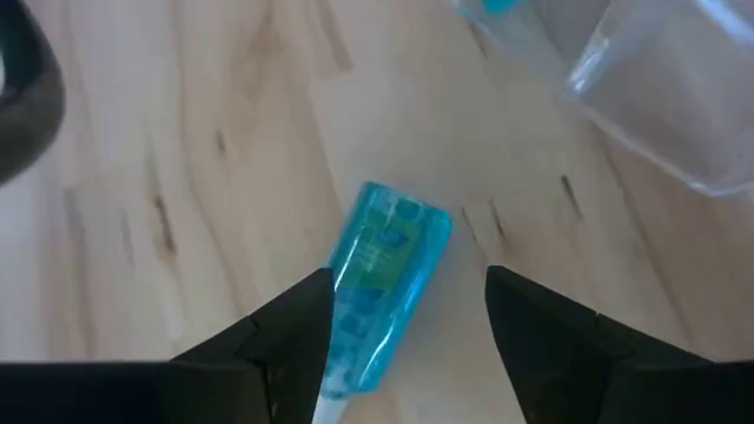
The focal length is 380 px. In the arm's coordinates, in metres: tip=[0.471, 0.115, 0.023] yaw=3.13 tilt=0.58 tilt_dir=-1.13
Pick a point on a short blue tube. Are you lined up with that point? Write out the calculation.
Short blue tube: at (383, 271)
Where the gripper would land: (424, 281)
Offset right in the picture ≈ -0.013 m
Offset up in the picture ≈ 0.003 m
Picture right, in the arm's axes = (cos(yaw), sin(yaw)) = (cos(3.13), sin(3.13)) = (-1.000, 0.012)
Picture up, in the arm's axes = (-sin(yaw), cos(yaw)) = (-0.012, -1.000)
Move = offset right · picture right + offset up · picture up = -0.013 · (-1.000, 0.012) + 0.003 · (-0.012, -1.000) = (0.013, -0.003) m
Goal = tip + move = (0.471, 0.115) + (0.013, -0.003) = (0.484, 0.112) m
Distance to move = √(0.013² + (-0.003)²) = 0.013 m
Lined up (within 0.02 m)? 0.013 < 0.02, so yes
